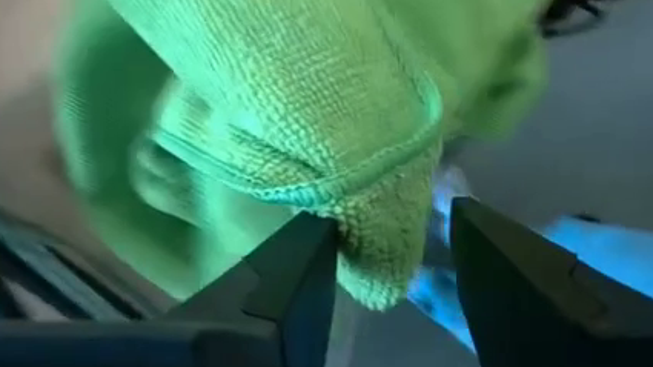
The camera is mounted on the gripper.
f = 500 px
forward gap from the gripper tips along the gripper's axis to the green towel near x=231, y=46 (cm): 1.0
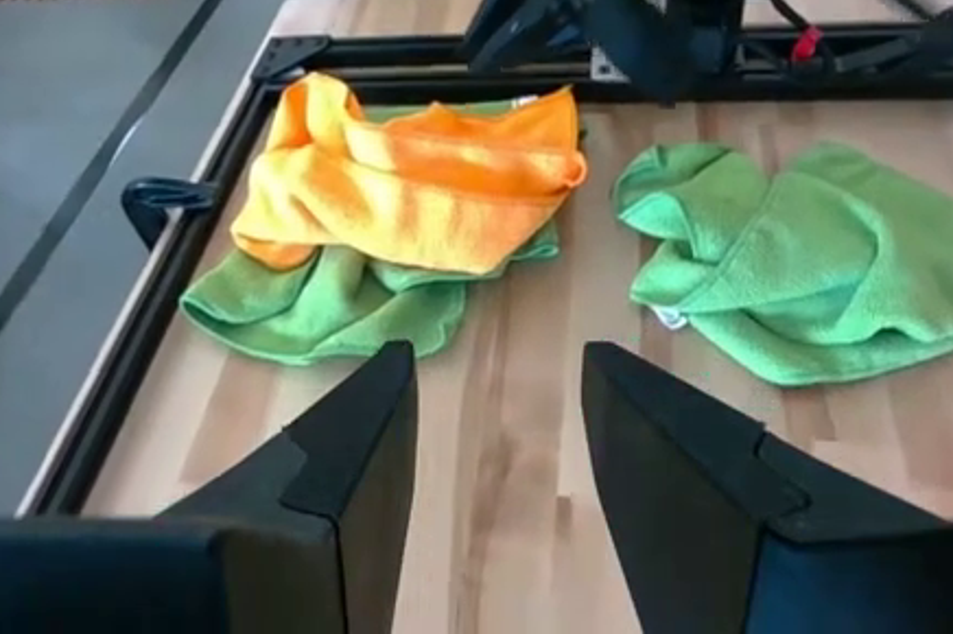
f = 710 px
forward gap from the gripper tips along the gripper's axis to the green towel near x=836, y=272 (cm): 27.0
